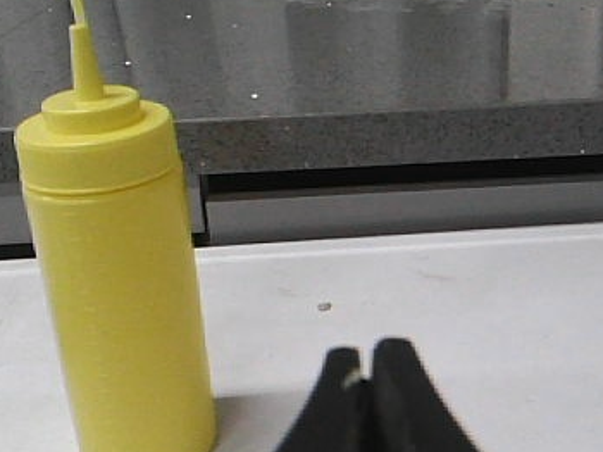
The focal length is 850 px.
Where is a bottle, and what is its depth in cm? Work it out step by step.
Location: (104, 187)
Endpoints: (35, 245), (187, 215)
Apparent size = √((187 − 35)² + (245 − 215)²) = 155 px
Physical size ≈ 6.1 cm
Distance from the camera = focal length × physical size / apparent size = 850 × 6.1 / 155 = 33.5 cm
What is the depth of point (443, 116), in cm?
57.4
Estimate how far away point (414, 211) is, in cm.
61.5
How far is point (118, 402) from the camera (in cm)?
36.6
